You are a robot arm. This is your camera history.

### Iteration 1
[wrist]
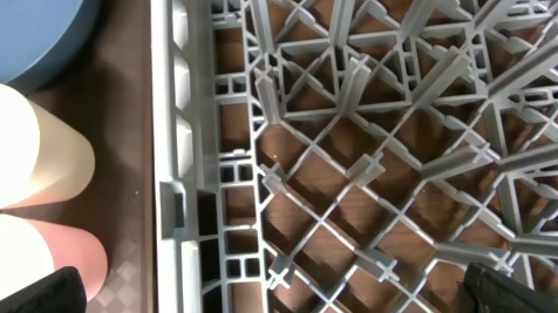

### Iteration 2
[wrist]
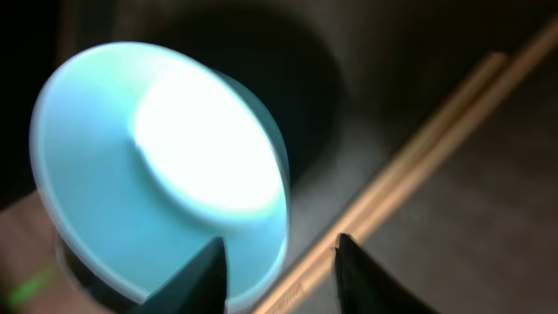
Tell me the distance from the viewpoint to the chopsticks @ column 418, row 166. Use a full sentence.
The camera is separated from the chopsticks @ column 418, row 166 by 12.9 cm.
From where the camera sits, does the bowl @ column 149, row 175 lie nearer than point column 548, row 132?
No.
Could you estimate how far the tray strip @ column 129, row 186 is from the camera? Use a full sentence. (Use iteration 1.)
The tray strip @ column 129, row 186 is at a depth of 29.0 cm.
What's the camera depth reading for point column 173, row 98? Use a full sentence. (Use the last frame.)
From the lens, point column 173, row 98 is about 14.2 cm away.
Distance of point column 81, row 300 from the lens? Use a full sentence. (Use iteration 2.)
The estimated depth of point column 81, row 300 from the camera is 23.5 cm.
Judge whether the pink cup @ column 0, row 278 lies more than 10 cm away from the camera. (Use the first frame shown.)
Yes.
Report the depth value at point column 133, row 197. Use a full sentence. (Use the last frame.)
Relative to the camera, point column 133, row 197 sits at a depth of 16.2 cm.
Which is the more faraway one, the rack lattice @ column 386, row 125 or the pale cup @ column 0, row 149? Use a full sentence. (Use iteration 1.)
Comparing the rack lattice @ column 386, row 125 with the pale cup @ column 0, row 149, the object at greater depth is the rack lattice.
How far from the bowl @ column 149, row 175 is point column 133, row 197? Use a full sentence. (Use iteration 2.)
The Euclidean distance from point column 133, row 197 to the bowl @ column 149, row 175 measures 1.6 cm.
